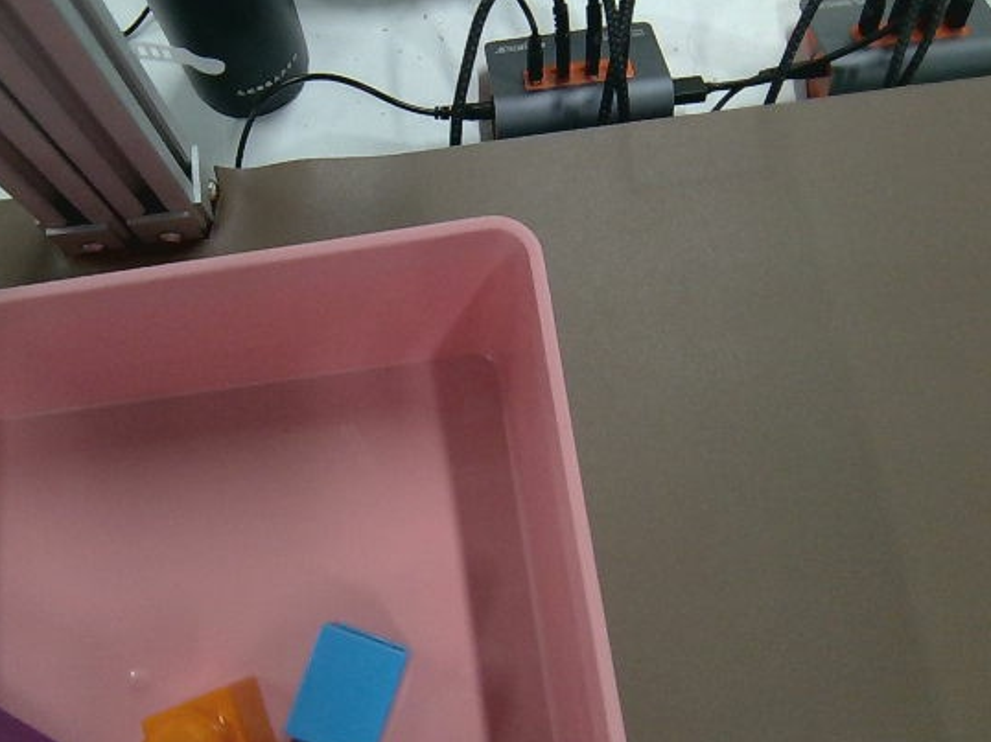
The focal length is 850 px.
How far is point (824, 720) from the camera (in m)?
0.303
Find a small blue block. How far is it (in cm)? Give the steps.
Position in the image: (345, 696)
Edge pixels: (295, 705), (380, 735)
Apparent size = sqrt((380 - 295)^2 + (735 - 705)^2) = 90 px
Physical size: about 3.0 cm
Depth = focal length * physical size / apparent size = 850 * 3.0 / 90 = 28.3 cm
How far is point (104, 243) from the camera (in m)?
0.357
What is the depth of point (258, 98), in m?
0.487
